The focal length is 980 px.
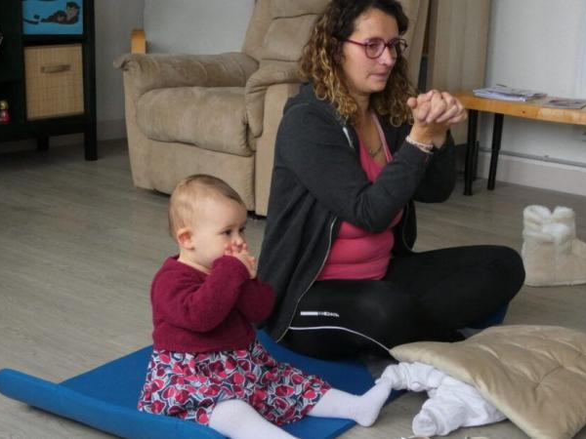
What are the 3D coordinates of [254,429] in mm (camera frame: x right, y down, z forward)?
(-67, 364, 1693)

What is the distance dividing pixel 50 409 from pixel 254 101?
5.41 feet

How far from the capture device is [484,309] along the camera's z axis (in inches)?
90.5

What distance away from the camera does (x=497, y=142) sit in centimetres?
401

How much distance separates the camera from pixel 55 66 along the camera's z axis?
14.2ft

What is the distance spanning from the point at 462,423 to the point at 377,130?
70 centimetres

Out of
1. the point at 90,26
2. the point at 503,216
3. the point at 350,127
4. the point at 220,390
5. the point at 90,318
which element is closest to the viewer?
the point at 220,390

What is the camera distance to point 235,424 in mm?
1711

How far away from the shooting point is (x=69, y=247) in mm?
3127

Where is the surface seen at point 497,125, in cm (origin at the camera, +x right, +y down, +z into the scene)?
(84, -39, 399)

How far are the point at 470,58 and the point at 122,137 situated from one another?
1.95 m

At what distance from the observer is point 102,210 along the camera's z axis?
3.61 meters

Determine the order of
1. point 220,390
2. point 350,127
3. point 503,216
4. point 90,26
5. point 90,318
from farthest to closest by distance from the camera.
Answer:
1. point 90,26
2. point 503,216
3. point 90,318
4. point 350,127
5. point 220,390

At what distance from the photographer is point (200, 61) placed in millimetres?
3980

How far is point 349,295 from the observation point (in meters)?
2.05

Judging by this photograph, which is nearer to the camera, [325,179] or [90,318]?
[325,179]

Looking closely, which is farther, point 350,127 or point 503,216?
point 503,216

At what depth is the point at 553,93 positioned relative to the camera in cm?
408

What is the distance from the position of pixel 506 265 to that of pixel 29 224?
1.77 m

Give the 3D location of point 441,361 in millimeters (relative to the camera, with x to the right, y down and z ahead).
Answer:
(292, 279, 1912)

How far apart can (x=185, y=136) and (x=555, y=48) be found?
5.24ft

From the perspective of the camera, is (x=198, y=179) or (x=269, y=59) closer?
(x=198, y=179)

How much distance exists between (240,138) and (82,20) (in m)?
1.36
